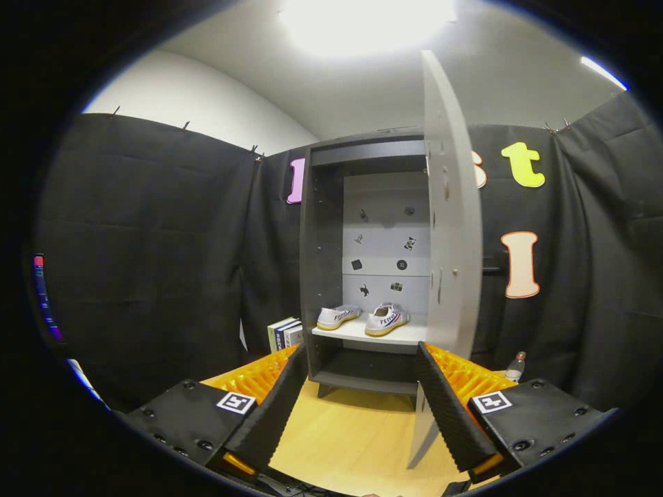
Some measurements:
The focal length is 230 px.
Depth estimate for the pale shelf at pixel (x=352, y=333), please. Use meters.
0.60 meters
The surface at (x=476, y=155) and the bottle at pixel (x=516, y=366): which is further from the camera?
The surface at (x=476, y=155)
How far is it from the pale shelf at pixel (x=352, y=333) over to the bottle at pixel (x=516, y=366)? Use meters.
0.57 meters
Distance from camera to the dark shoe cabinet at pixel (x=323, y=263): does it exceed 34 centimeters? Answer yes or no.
Yes
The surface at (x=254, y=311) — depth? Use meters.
1.15 meters
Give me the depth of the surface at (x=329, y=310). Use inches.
25 inches
